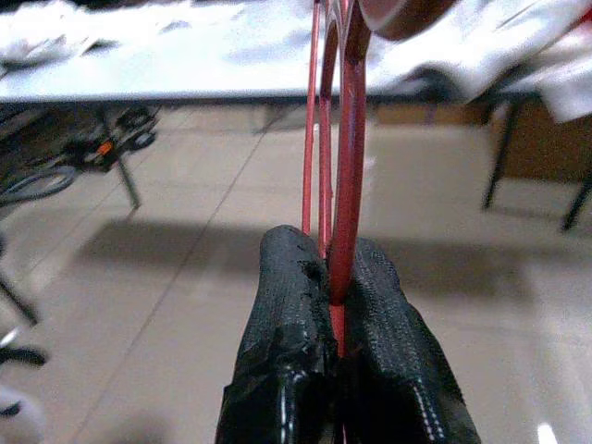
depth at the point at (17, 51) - 63.3 cm
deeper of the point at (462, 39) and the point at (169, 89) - The point at (169, 89)
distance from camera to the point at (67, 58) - 69.7 cm
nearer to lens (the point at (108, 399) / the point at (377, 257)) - The point at (377, 257)
